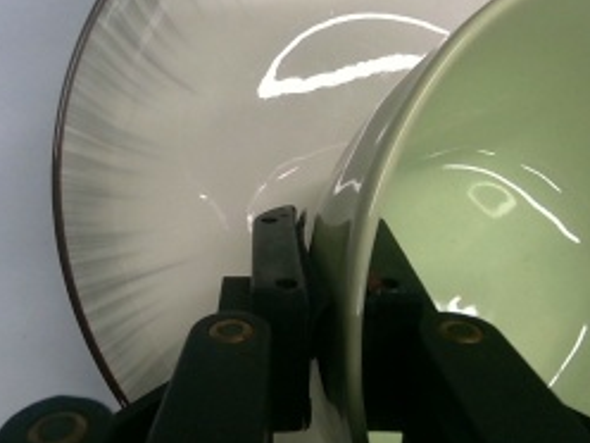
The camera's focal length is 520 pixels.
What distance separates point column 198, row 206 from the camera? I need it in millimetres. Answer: 135 mm
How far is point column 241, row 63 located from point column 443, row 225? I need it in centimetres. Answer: 6.9 cm
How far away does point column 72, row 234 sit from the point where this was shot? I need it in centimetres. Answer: 10.8 cm
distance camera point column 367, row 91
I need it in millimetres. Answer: 153 mm
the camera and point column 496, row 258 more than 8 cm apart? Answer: yes
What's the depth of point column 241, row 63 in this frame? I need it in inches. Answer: 5.5 in
